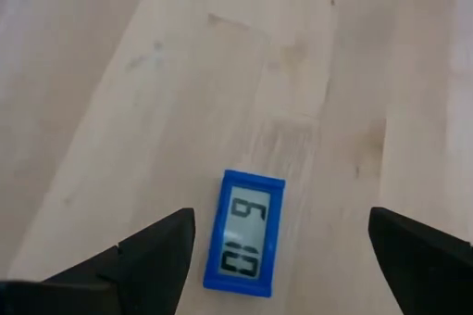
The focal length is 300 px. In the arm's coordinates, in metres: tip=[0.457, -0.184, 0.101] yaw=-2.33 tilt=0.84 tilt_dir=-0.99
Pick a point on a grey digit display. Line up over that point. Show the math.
Grey digit display: pixel (243, 239)
Where the gripper would land: (245, 248)
Offset right in the image ≈ -0.001 m
Offset up in the image ≈ 0.005 m
Image right, in the arm's axes = (cos(yaw), sin(yaw)) = (cos(-2.33), sin(-2.33)) = (-0.688, -0.725)
Image up, in the arm's axes = (-sin(yaw), cos(yaw)) = (0.725, -0.688)
Move = offset right * image right + offset up * image up = -0.001 * (-0.688, -0.725) + 0.005 * (0.725, -0.688) = (0.004, -0.003) m
Target = tip + move = (0.457, -0.184) + (0.004, -0.003) = (0.461, -0.187) m
Distance to move = sqrt(0.004^2 + (-0.003)^2) = 0.005 m
Lined up before the move (within 0.02 m)? 0.005 < 0.02, so yes
